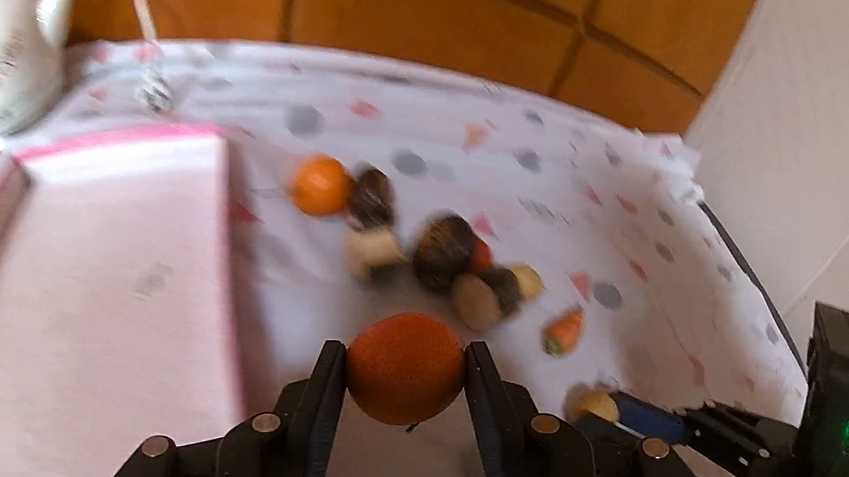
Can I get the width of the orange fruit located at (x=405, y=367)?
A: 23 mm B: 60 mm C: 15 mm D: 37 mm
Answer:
D
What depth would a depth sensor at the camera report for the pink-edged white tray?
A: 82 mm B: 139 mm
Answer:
B
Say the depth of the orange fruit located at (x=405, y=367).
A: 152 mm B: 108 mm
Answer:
B
